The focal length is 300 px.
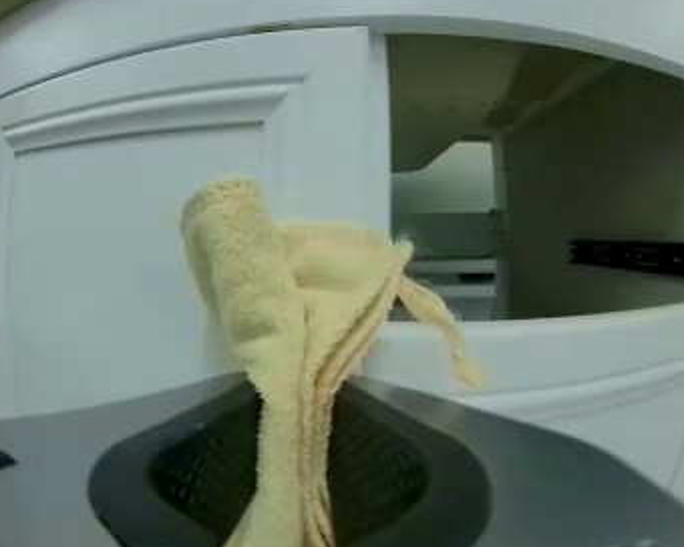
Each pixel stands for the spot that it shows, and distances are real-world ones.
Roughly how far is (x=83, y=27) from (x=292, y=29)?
0.505ft

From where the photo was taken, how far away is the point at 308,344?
0.323ft

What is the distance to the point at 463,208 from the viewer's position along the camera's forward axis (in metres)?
0.62

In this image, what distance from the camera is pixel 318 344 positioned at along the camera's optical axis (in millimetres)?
99

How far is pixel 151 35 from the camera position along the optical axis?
4.70 inches

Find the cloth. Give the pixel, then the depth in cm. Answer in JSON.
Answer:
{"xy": [284, 316], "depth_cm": 9.6}

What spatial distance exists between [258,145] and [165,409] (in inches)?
4.53

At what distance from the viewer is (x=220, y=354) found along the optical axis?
0.15 meters

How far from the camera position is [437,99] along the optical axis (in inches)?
8.65

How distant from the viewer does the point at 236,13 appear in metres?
0.12

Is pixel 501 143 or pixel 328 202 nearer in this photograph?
pixel 328 202

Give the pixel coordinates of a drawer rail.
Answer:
(650, 258)

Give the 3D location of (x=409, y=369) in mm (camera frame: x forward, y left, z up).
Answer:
(140, -31, -44)

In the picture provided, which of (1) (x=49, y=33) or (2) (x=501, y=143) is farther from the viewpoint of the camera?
(2) (x=501, y=143)

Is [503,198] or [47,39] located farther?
[503,198]

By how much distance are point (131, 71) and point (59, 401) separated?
0.22m

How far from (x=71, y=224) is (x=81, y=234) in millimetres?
11

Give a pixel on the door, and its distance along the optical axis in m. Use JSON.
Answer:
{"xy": [143, 256], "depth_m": 0.138}

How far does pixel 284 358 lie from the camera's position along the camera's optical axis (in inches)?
3.69

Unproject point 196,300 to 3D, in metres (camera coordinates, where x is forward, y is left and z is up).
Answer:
(0.140, 0.071, -0.015)
